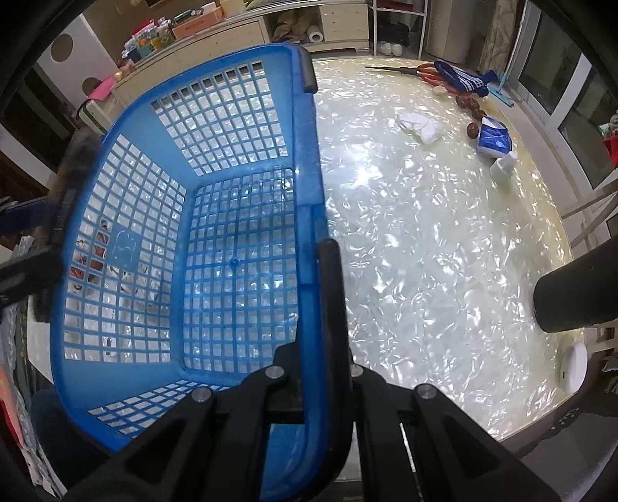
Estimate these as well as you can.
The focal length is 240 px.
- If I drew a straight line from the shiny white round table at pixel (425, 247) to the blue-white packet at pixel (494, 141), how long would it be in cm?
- 18.4 cm
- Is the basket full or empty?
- Empty
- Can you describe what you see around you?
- A blue plastic basket with a grid of holes is held by black gripper jaws over a table with a shiny, crinkled, pearly covering. Toward the far edge of the table are a blue and white packet, a crumpled white item, some small brown round things and a tool with red handles. Behind the table is a light wooden cabinet with assorted items on top, and there are glass panes on the right.
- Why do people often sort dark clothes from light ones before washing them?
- Dark fabrics can release dye in the wash and stain the lighter ones.
